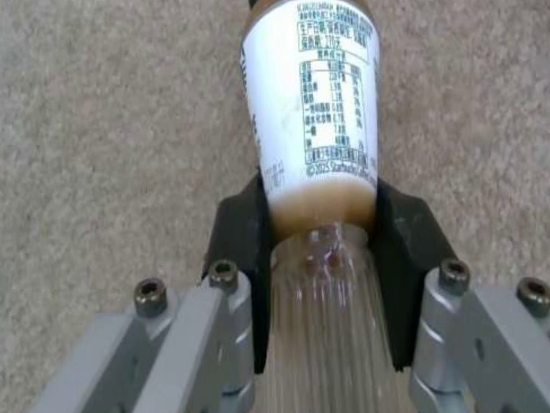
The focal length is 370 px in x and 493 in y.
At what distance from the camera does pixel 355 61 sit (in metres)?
0.114

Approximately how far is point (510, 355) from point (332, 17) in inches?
3.27

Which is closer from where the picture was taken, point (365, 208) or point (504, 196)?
point (365, 208)

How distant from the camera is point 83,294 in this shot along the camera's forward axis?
14.3 centimetres

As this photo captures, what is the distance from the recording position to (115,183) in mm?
151

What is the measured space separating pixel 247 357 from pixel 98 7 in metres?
0.143

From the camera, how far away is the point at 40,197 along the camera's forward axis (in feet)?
0.493

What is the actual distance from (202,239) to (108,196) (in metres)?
0.041

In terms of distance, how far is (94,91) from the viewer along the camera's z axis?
6.26 inches

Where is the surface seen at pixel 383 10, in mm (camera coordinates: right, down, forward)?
(50, -68, 167)

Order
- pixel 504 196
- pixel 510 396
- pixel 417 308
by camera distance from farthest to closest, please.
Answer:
pixel 504 196
pixel 417 308
pixel 510 396

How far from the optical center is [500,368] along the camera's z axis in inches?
2.64

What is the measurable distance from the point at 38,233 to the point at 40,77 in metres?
0.052

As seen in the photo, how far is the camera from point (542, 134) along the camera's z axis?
155mm

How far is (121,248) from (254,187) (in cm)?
6.3

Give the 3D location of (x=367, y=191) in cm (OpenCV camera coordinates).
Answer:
(2.8, -0.3, 11.2)

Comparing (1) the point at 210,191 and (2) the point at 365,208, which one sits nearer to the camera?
(2) the point at 365,208

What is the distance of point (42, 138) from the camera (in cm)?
15.5

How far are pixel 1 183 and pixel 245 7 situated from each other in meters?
0.117

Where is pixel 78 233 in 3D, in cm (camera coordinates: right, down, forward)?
(-7.8, 0.8, 14.7)

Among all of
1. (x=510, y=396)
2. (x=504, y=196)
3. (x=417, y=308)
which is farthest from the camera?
(x=504, y=196)

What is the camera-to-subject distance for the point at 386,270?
0.105m
